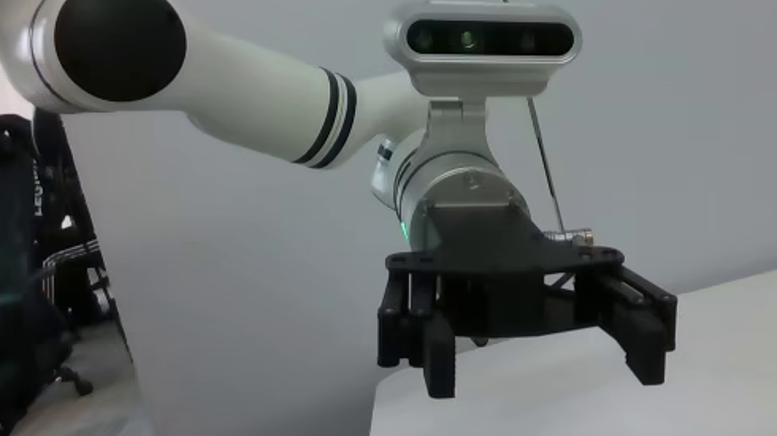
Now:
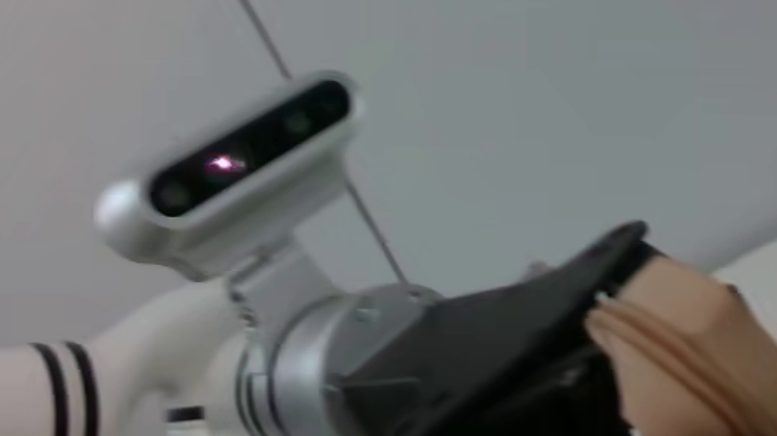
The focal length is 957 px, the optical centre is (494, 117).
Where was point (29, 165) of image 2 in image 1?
[292, 34]
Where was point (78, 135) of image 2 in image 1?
[334, 20]
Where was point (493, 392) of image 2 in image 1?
moved
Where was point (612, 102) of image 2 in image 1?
[754, 99]
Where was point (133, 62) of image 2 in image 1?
out of view
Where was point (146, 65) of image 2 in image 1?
out of view
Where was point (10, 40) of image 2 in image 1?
out of view
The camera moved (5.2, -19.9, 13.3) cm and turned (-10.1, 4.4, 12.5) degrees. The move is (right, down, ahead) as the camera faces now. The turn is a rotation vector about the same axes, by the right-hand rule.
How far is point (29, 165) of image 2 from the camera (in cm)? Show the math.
Match in image 1: (292, 34)
Lens distortion: small
Corrected for the turn = (292, 34) rotated by (10.1, -4.4, -12.5) degrees = (175, -86)
Disparity in y = -86 - 165 = -251 px
Pixels from centre = -86 - 117 = -203 px
Depth = (focal length × move down - pixels from centre × move ahead) / disparity = (957 × (-19.9) - (-203) × 13.3) / (-251) = (-19044.3 - (-2699.9)) / (-251) = -16344.4 / (-251) = 65.1 cm
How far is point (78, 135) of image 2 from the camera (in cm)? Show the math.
Match in image 1: (334, 20)
Lens distortion: small
Corrected for the turn = (334, 20) rotated by (10.1, -4.4, -12.5) degrees = (214, -110)
Disparity in y = -110 - 135 = -245 px
Pixels from centre = -110 - 117 = -227 px
Depth = (focal length × move down - pixels from centre × move ahead) / disparity = (957 × (-19.9) - (-227) × 13.3) / (-245) = (-19044.3 - (-3019.1)) / (-245) = -16025.2 / (-245) = 65.4 cm
